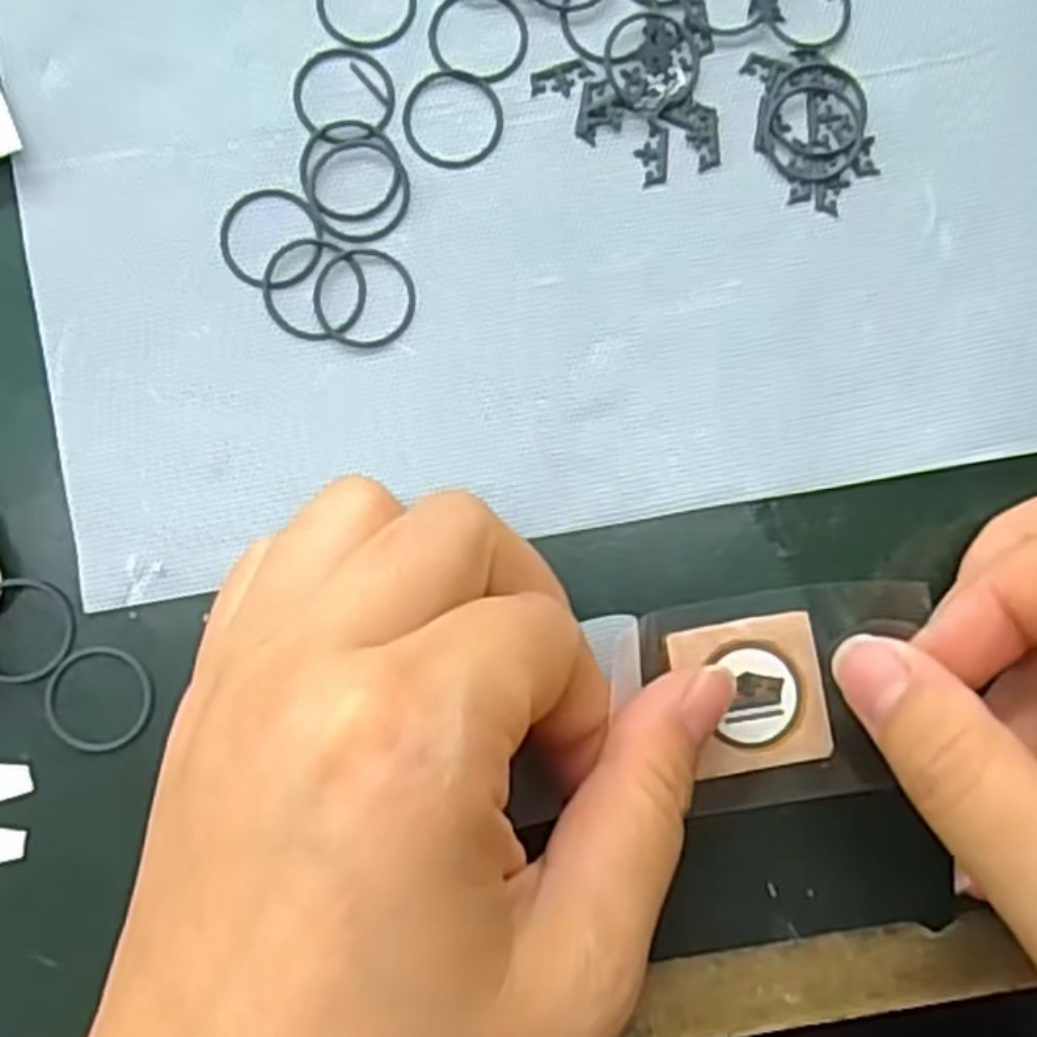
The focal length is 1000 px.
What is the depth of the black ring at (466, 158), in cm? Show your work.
Opposite edges: (402, 119), (504, 119)
Real span ≈ 2.1 cm
Span in pixels = 504 - 402 = 102 px
Depth = focal length · real span / span in pixels = 1000 · 2.1 / 102 = 20.6 cm
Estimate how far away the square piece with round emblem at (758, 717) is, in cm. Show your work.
Opposite edges: (735, 619), (763, 770)
Real span ≈ 3.0 cm
Span in pixels = √((763 - 735)² + (770 - 619)²) = 154 px
Depth = focal length · real span / span in pixels = 1000 · 3.0 / 154 = 19.5 cm
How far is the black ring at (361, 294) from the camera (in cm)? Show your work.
Opposite edges: (312, 299), (416, 299)
Real span ≈ 2.1 cm
Span in pixels = 416 - 312 = 104 px
Depth = focal length · real span / span in pixels = 1000 · 2.1 / 104 = 20.2 cm
